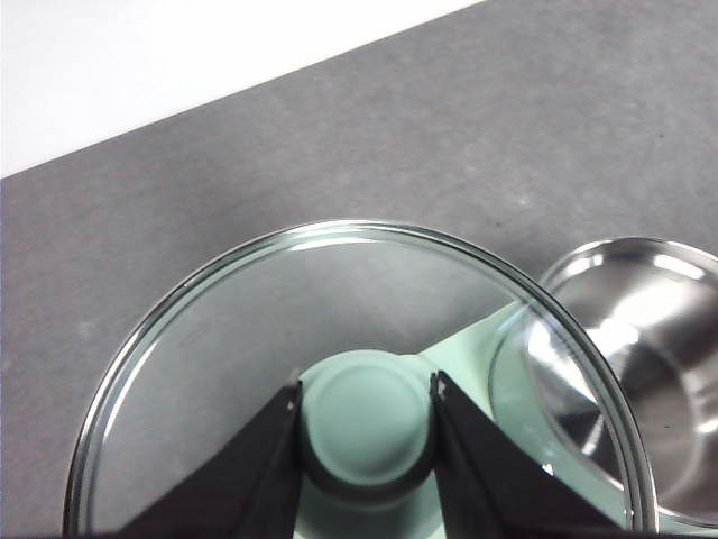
Question: Estimate the true distance between the spot at pixel (298, 322) and the spot at pixel (598, 46). Give it in centimeters. Just the number.
Answer: 50.3

Question: The spot at pixel (598, 46) vs the spot at pixel (6, 476): how much deeper into the scene is the first? Give it in centimeters. Just the number.
Answer: 25.5

Question: Compute the norm of the vector from the spot at pixel (415, 157) to the spot at pixel (417, 54). Give it in centimeters. Just the number.
Answer: 16.3

Question: How far off is the spot at pixel (415, 157) from whoever took this picture? Give it in centimeters. Just the number.
Answer: 52.3

Question: I'm trying to figure out if the spot at pixel (527, 176) or the spot at pixel (180, 300) is closer to the camera. Which?
Answer: spot at pixel (180, 300)

